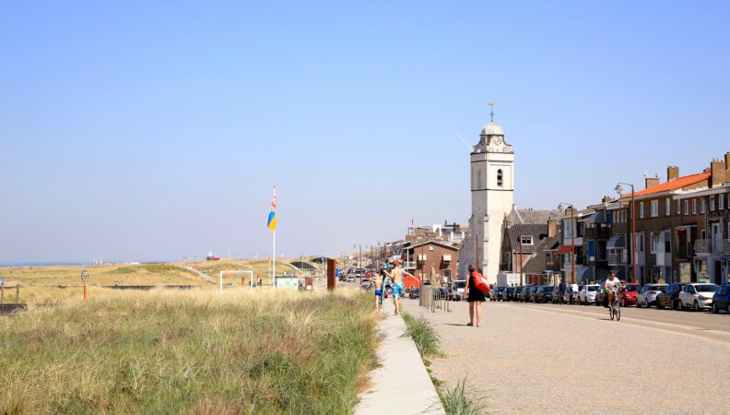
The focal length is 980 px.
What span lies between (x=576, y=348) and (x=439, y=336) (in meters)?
3.98

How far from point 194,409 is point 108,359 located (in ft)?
25.9

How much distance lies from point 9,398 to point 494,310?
118ft

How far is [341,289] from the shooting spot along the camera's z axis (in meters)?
54.0

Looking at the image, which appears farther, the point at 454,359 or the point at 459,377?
the point at 454,359

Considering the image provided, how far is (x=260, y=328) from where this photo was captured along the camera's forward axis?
24.5m

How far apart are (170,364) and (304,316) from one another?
7435 millimetres

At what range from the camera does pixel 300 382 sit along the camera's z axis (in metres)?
14.8

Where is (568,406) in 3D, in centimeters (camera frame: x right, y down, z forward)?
(272, 266, 1315)

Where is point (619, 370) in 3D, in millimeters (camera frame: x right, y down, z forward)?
(4485, 2863, 17312)

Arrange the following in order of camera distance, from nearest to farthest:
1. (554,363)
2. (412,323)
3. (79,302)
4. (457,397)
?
(457,397)
(554,363)
(412,323)
(79,302)

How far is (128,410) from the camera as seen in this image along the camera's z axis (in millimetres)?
14094

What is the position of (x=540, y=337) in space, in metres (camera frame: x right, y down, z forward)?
(4.54, 3.37, 25.45)

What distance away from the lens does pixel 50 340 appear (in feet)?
82.1

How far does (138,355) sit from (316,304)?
56.0 feet

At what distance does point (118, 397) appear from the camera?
15148 millimetres

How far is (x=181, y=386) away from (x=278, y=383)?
1.78 m

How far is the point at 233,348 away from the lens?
1952 cm

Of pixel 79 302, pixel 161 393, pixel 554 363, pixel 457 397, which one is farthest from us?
pixel 79 302

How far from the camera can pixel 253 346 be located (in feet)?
62.7

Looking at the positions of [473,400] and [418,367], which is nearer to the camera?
[473,400]

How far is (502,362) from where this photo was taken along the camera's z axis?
18.9 m

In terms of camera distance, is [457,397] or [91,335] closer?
[457,397]
